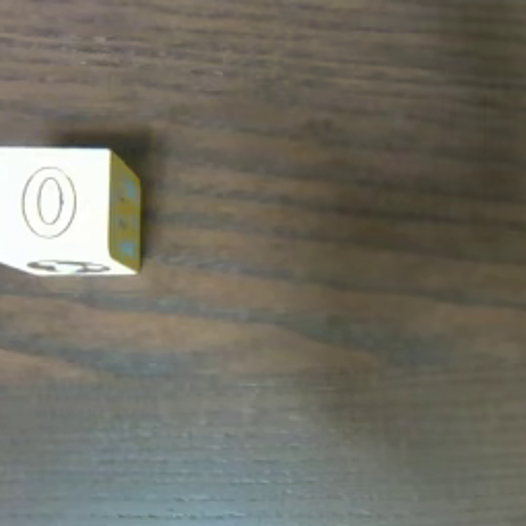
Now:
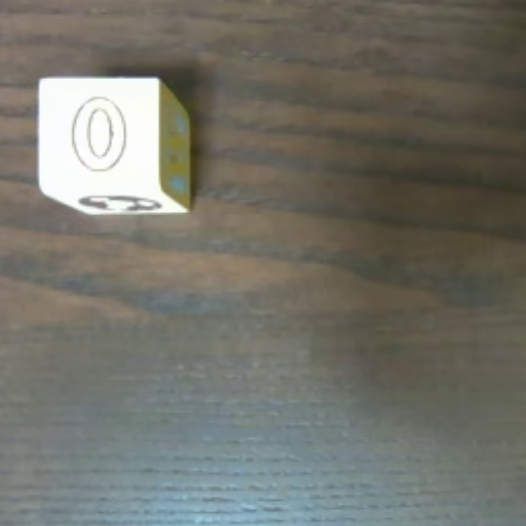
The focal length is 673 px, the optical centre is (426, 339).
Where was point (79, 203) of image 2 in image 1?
[27, 266]
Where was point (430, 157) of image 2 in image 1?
[373, 224]
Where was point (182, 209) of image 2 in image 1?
[131, 271]
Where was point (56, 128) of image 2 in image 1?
[6, 196]
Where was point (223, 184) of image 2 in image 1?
[173, 247]
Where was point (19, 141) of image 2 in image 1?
out of view
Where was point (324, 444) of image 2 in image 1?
[268, 501]
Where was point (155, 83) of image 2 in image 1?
[106, 154]
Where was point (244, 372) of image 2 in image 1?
[189, 430]
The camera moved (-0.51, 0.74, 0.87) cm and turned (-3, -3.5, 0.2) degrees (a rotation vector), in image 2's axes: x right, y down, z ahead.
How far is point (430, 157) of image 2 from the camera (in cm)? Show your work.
In image 1: (373, 224)
Lens distortion: small
Without the rotation = (373, 224) rotated by (3, 3.5, -0.2) degrees = (413, 188)
Shift in y = 188 − 157 = 31 px
Pixels from centre = 188 − 339 = -151 px
Depth = (focal length × move down − pixels from centre × move ahead) / shift = (673 × 0.74 − (-151) × 0.87) / 31 = (498.02 − (-131.37)) / 31 = 629.39 / 31 = 20.3 cm
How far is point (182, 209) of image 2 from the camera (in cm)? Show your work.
In image 1: (131, 271)
Lens distortion: small
Without the rotation = (131, 271) rotated by (3, 3.5, -0.2) degrees = (177, 238)
Shift in y = 238 − 209 = 29 px
Pixels from centre = 238 − 339 = -101 px
Depth = (focal length × move down − pixels from centre × move ahead) / shift = (673 × 0.74 − (-101) × 0.87) / 29 = (498.02 − (-87.87)) / 29 = 585.89 / 29 = 20.2 cm
